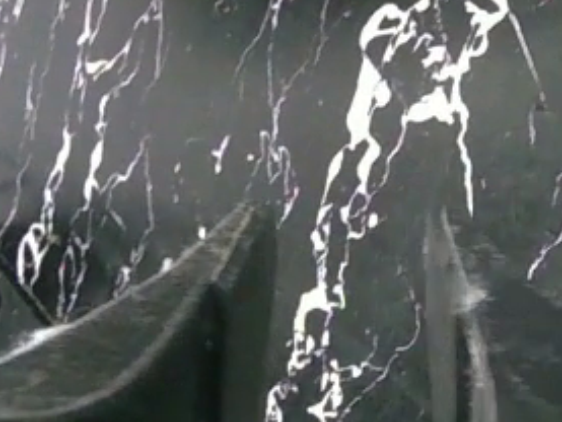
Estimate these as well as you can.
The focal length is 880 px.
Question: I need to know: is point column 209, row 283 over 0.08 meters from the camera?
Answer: yes

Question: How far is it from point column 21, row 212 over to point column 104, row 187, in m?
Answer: 0.089 meters

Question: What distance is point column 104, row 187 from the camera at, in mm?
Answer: 440 millimeters

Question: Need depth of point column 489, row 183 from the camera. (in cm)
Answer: 26.4 centimeters

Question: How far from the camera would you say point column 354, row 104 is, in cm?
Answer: 31.1 centimeters

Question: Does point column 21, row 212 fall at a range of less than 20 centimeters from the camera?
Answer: no

